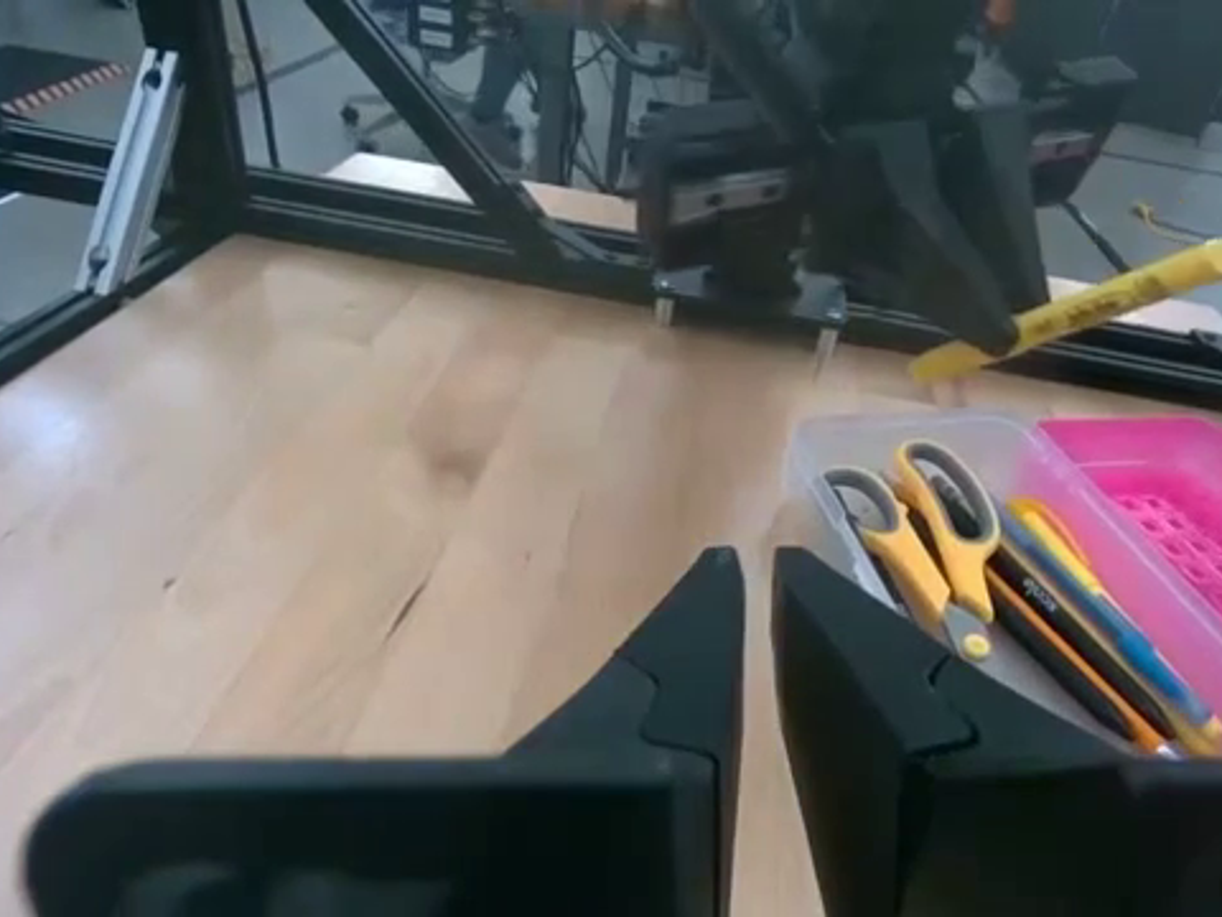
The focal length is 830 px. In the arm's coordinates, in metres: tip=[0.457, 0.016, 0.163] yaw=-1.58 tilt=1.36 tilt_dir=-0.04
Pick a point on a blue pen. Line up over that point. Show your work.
Blue pen: pixel (1106, 620)
Where the gripper would land: below the image
Offset right in the image ≈ 0.186 m
Offset up in the image ≈ 0.168 m
Image right, in the arm's axes = (cos(yaw), sin(yaw)) = (cos(-1.58), sin(-1.58)) = (-0.009, -1.000)
Image up, in the arm's axes = (-sin(yaw), cos(yaw)) = (1.000, -0.009)
Move = offset right × image right + offset up × image up = 0.186 × (-0.009, -1.000) + 0.168 × (1.000, -0.009) = (0.166, -0.188) m
Goal = tip + move = (0.457, 0.016) + (0.166, -0.188) = (0.623, -0.172) m
Length of the move = √(0.166² + (-0.188)²) = 0.251 m
Lined up before the move (within 0.02 m)? 0.251 ≥ 0.02, so no
